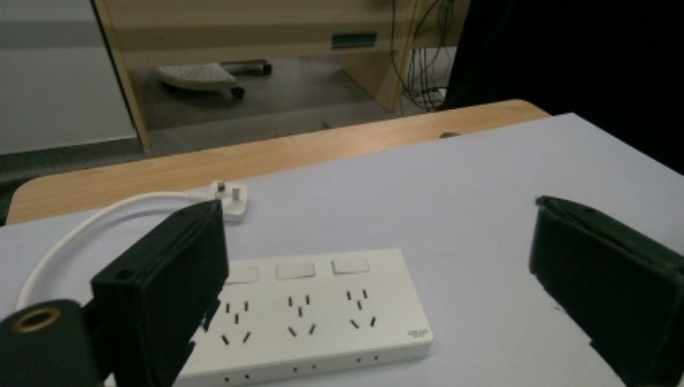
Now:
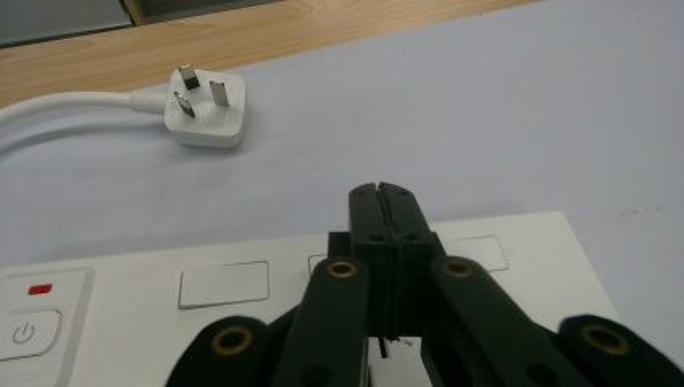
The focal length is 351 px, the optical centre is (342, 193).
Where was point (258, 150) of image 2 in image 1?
[252, 223]
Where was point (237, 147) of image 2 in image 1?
[242, 221]
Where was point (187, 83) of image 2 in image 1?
[219, 188]
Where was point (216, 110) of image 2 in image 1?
[232, 201]
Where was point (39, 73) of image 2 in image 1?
[122, 181]
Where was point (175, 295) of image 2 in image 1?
hidden
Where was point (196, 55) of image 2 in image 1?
[214, 171]
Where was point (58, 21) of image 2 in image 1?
[76, 134]
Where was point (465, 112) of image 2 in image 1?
[367, 204]
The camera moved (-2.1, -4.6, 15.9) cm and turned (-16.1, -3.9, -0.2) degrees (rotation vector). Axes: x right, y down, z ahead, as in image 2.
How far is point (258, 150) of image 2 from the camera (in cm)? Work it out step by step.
Same point in image 1: (252, 223)
Lens distortion: small
Corrected for the turn = (252, 223) rotated by (16.1, 3.9, 0.2) degrees = (276, 123)
Parallax in y = 123 - 150 = -27 px
Pixels from centre = 123 - 193 = -70 px
Depth = (focal length * move down - pixels from centre * move ahead) / parallax = (351 * (-4.6) - (-70) * 15.9) / (-27) = (-1614.6 - (-1113)) / (-27) = -501.6 / (-27) = 18.6 cm
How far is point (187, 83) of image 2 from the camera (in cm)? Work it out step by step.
Same point in image 1: (219, 188)
Lens distortion: small
Corrected for the turn = (219, 188) rotated by (16.1, 3.9, 0.2) degrees = (241, 87)
Parallax in x = 241 - 187 = 54 px
Pixels from centre = 241 - 342 = -101 px
Depth = (focal length * move right - pixels from centre * move ahead) / parallax = (351 * (-2.1) - (-101) * 15.9) / 54 = (-737.1 - (-1605.9)) / 54 = 868.8 / 54 = 16.1 cm
